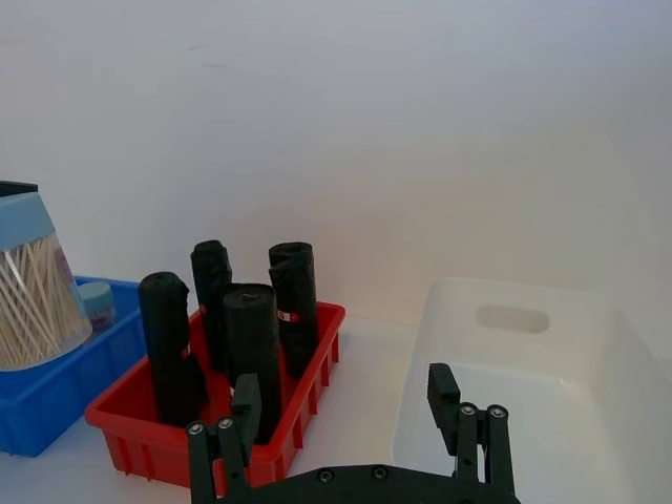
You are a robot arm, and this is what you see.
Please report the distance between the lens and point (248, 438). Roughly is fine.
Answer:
0.14 m
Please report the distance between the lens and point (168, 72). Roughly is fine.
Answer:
0.57 m
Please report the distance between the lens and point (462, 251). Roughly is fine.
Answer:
0.54 m
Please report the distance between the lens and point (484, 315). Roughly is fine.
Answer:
0.48 m
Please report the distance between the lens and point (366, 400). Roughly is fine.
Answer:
0.46 m
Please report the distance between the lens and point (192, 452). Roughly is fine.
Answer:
0.13 m
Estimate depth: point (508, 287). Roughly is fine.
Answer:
0.46 m
